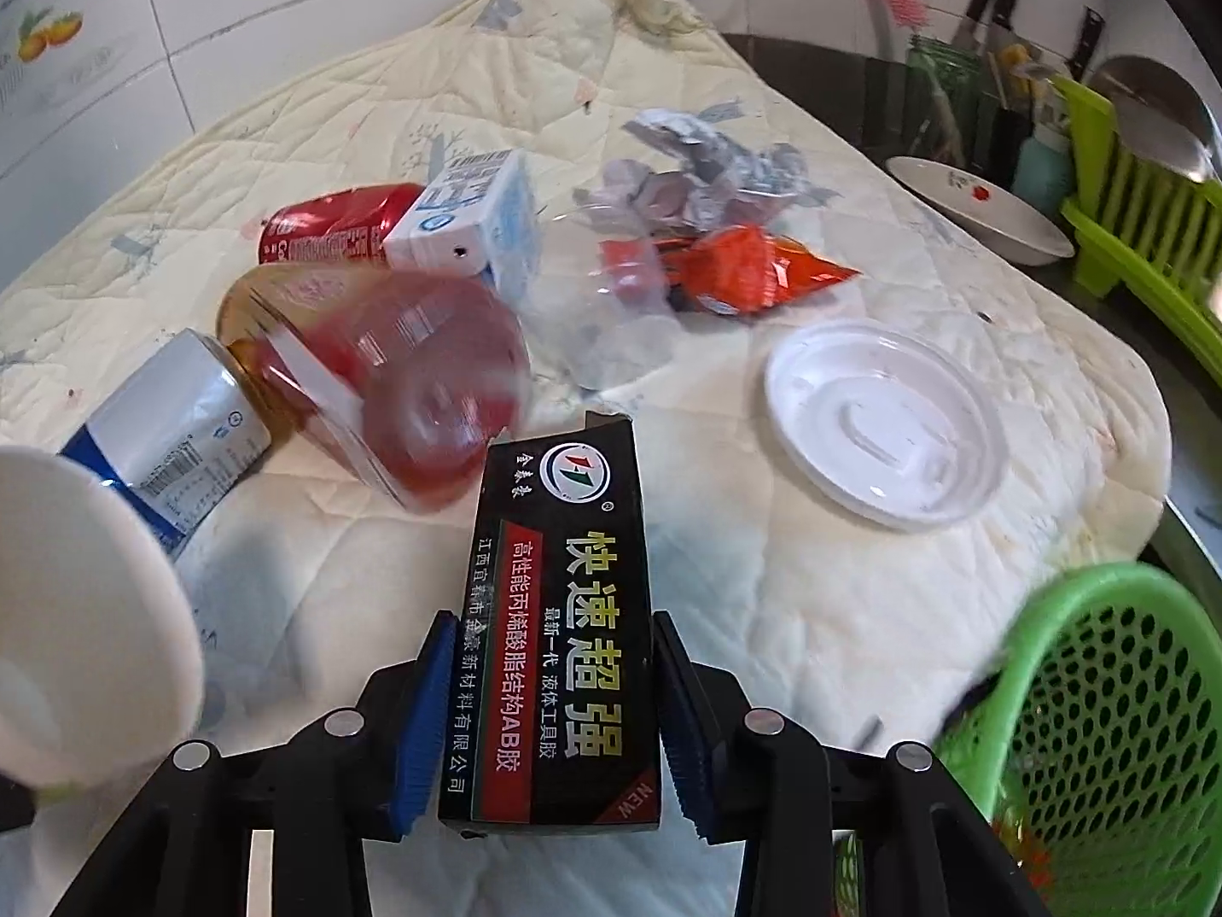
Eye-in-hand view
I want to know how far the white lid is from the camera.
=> 165 mm
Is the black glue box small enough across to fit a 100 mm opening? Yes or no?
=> Yes
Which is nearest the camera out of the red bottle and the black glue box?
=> The black glue box
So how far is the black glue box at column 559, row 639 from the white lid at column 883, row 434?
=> 144 mm
